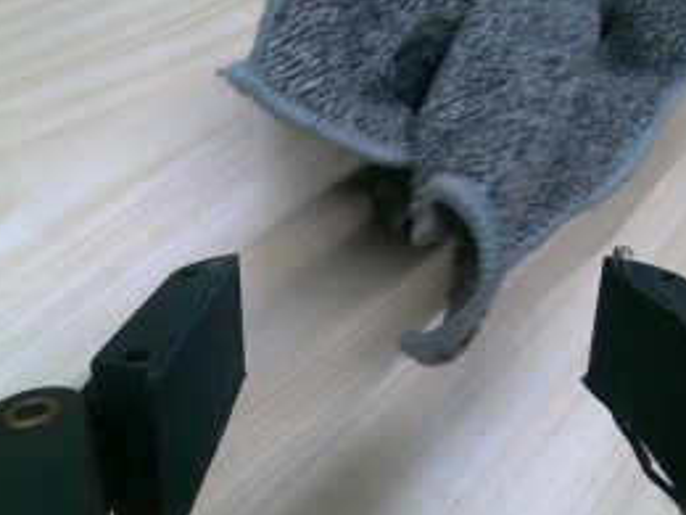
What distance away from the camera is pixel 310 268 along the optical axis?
0.160 metres

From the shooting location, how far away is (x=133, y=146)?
0.167 m

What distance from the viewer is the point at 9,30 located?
0.178 m

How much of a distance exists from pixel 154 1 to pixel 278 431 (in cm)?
14.9

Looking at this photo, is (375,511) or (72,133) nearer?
(375,511)

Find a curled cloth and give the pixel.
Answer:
(497,69)

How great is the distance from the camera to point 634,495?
148mm

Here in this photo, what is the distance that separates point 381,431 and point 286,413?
0.080 ft

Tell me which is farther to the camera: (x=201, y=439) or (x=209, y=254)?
(x=209, y=254)

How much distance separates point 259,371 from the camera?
144 millimetres

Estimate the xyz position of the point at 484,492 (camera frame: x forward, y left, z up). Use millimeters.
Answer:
(141, -35, -59)

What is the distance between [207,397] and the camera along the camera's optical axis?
0.084 meters

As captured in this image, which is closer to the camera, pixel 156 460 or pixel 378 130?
pixel 156 460

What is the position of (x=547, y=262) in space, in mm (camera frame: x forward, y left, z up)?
(179, -65, -2)

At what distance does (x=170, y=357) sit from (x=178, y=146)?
0.371 feet

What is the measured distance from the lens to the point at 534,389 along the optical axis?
157 millimetres

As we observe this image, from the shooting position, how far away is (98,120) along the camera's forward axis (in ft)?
0.555
